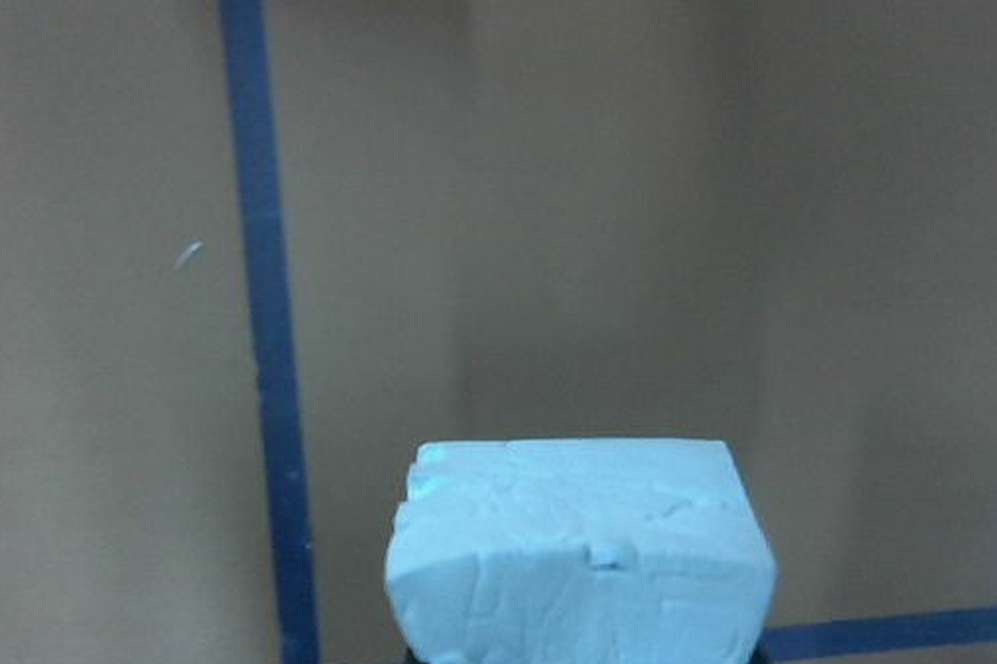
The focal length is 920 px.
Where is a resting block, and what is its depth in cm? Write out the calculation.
Pixel: (584, 580)
Opposite edges: (400, 626), (760, 626)
Apparent size = 760 - 400 = 360 px
Actual size ≈ 5.3 cm
Depth = focal length * actual size / apparent size = 920 * 5.3 / 360 = 13.5 cm
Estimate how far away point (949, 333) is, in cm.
23.6
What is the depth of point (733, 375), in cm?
23.6
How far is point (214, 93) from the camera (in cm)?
21.5
